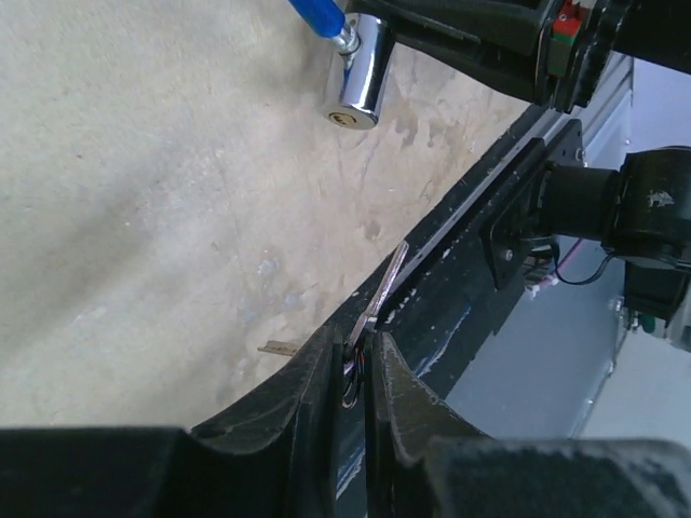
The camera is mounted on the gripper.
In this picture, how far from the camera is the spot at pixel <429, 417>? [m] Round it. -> The depth is 0.08 meters.
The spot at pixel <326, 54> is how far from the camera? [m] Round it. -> Depth: 0.22 meters.
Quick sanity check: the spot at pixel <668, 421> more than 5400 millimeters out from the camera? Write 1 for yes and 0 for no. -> 0
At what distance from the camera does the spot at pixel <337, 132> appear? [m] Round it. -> I'd estimate 0.24 meters.
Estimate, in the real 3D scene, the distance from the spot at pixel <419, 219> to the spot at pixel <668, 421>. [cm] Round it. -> About 275 centimeters, straight-line.
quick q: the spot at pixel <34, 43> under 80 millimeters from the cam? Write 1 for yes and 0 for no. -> 0
